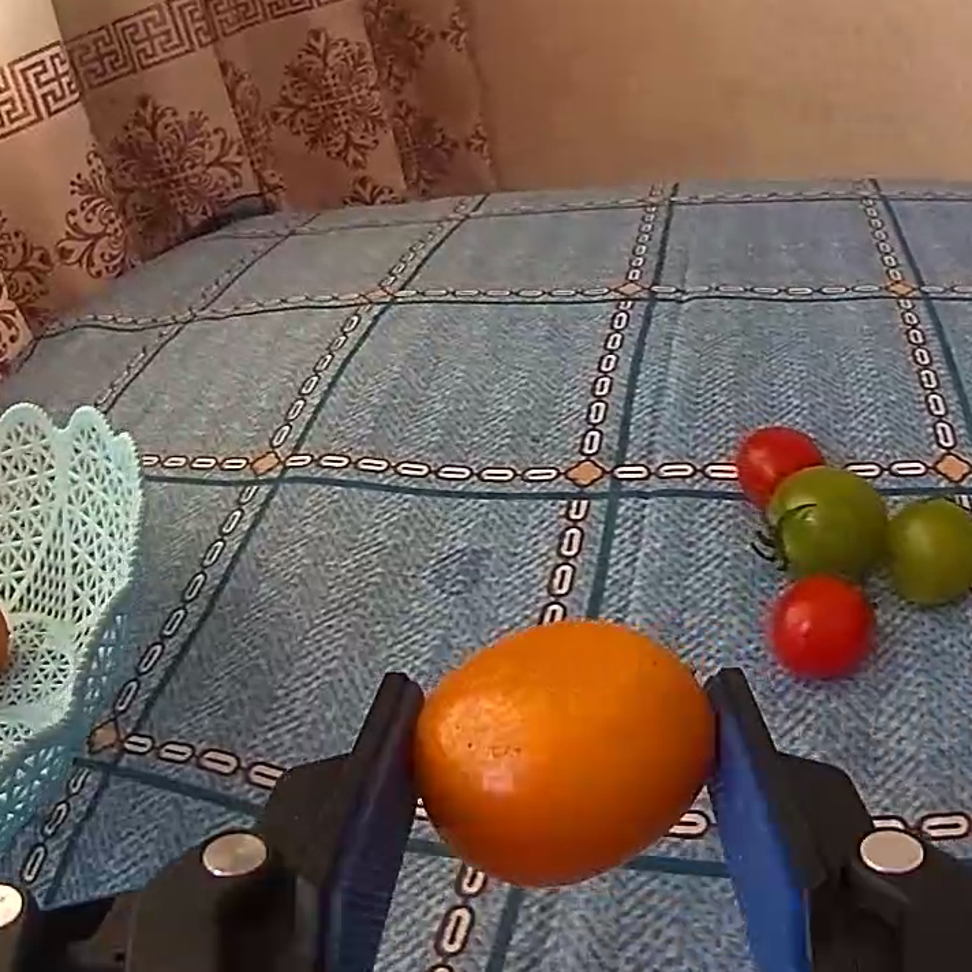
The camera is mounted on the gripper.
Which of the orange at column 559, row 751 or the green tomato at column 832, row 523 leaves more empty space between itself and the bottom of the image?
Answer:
the green tomato
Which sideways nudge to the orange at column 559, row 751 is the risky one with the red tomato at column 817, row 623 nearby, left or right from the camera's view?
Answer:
right
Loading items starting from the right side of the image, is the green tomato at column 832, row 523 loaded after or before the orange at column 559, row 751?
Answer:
before
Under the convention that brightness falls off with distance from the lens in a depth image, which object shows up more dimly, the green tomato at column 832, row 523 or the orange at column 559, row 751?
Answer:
the green tomato
